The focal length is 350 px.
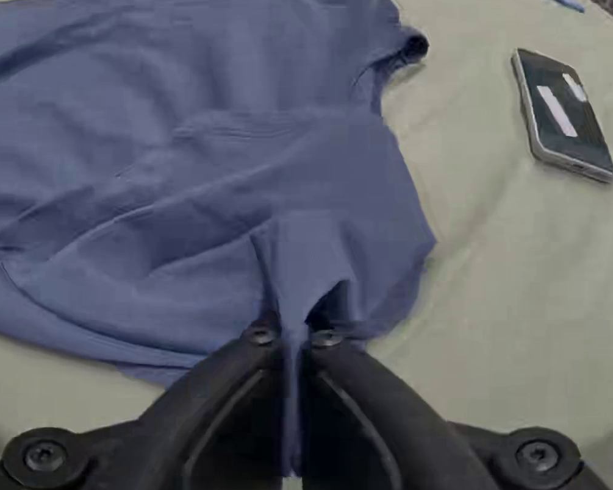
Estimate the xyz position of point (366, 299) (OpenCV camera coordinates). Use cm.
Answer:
(2.0, 1.9, 11.8)

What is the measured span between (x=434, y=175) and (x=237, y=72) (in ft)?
0.50

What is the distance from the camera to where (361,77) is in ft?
0.76

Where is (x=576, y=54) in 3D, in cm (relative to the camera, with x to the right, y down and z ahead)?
(35.4, -21.7, 30.9)

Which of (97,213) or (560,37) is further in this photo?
(560,37)

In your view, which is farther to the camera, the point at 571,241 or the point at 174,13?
the point at 174,13

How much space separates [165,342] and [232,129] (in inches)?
4.97

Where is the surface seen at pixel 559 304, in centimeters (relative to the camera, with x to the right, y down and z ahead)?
(14.1, 4.1, 16.4)

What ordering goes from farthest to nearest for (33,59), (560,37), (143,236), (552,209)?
(560,37)
(33,59)
(552,209)
(143,236)

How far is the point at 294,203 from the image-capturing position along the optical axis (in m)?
0.17

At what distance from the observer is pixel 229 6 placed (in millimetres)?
287

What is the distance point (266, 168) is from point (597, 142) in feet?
0.88

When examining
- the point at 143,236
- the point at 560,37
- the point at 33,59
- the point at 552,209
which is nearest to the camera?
the point at 143,236

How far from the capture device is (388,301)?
0.397ft

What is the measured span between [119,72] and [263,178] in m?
0.11

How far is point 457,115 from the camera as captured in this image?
0.749 ft

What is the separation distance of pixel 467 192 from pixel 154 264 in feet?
0.59

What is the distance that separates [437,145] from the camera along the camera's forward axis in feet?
0.70

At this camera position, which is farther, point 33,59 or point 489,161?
point 33,59

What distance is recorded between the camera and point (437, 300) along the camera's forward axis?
165 mm

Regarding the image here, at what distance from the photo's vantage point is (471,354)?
0.16 m

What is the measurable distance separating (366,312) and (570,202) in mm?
184

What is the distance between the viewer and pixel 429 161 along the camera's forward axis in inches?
8.12
